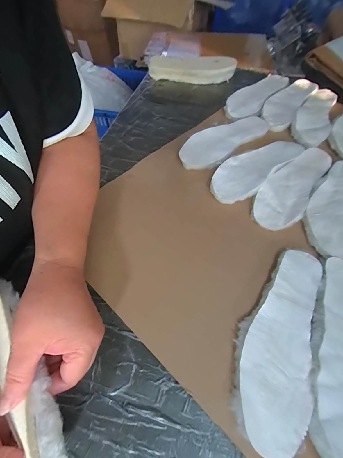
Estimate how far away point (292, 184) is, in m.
0.413
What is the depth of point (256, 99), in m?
0.582
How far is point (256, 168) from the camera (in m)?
0.432
